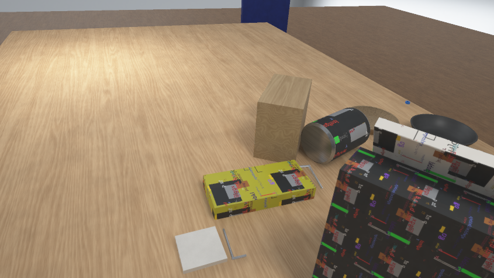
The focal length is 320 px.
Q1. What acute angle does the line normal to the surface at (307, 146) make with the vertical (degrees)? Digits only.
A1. 90

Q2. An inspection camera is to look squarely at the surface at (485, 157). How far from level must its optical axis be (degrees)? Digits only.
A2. 58

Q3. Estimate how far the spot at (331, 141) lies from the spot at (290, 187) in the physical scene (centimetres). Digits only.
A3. 11.0

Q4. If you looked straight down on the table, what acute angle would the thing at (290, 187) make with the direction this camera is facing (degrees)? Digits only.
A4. 69

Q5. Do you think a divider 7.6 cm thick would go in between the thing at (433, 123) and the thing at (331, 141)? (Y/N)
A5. Y

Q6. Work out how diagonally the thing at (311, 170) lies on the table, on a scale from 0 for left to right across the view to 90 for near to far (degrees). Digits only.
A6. 79

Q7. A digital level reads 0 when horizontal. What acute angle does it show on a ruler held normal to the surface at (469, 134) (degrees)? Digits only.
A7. 33

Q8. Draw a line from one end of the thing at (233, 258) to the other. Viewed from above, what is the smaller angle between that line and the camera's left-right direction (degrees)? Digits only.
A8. 72

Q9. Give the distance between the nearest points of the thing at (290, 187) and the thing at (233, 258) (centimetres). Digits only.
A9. 1.9

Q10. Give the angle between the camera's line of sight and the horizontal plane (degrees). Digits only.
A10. 32

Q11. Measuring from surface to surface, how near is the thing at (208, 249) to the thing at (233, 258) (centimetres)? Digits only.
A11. 0.6

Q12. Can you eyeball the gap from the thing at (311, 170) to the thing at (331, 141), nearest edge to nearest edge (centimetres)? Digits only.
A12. 1.3

